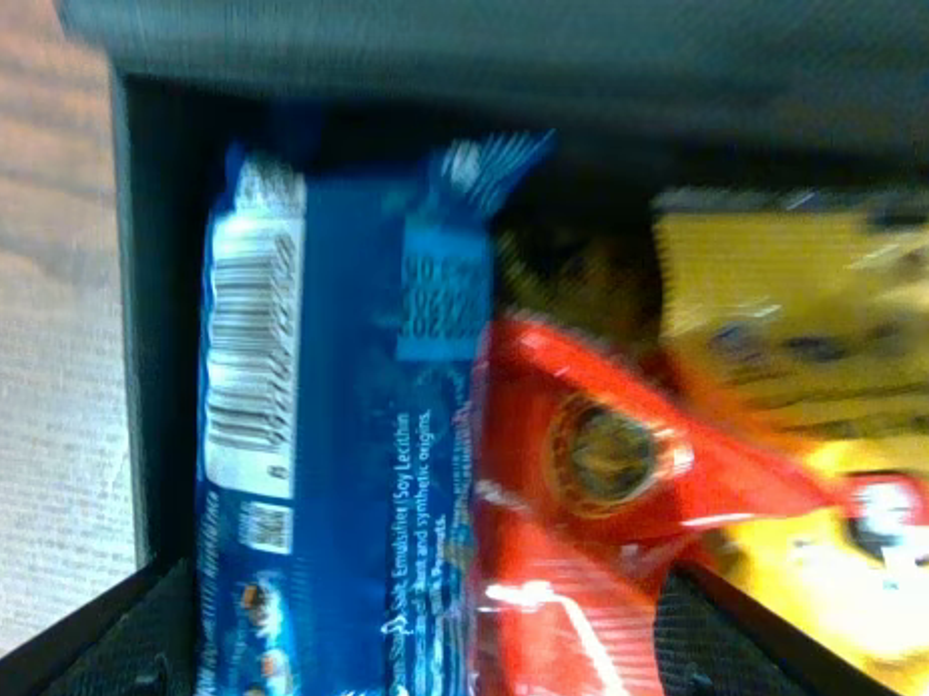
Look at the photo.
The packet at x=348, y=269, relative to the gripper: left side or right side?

Left, I think.

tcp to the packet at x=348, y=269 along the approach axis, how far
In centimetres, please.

Something like 2.2 centimetres.

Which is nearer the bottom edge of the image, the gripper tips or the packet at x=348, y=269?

The gripper tips are nearer the bottom of the image than the packet at x=348, y=269.

